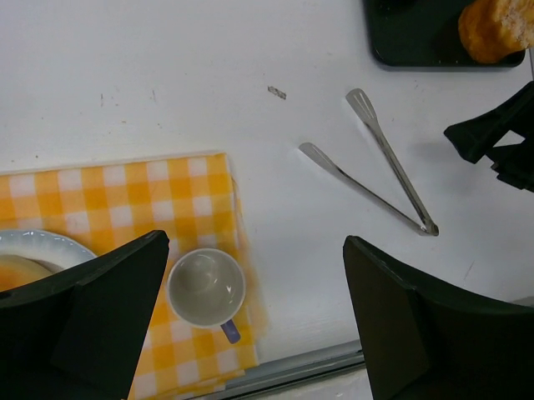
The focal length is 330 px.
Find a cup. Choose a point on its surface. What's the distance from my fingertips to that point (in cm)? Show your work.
Where the fingertips would meet: at (253, 239), depth ≈ 14.9 cm
Cup: at (206, 285), depth ≈ 39.5 cm
Forward = object depth − fingertip depth = 39.5 − 14.9 = 24.6 cm
Right of the fingertips ≈ -6.7 cm
Down from the fingertips ≈ 8.3 cm
Distance = √(forward² + right² + down²) = √(24.6² + (-6.7)² + 8.3²) = 26.8 cm
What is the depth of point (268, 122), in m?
0.476
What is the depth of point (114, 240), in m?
0.398
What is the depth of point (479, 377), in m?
0.061
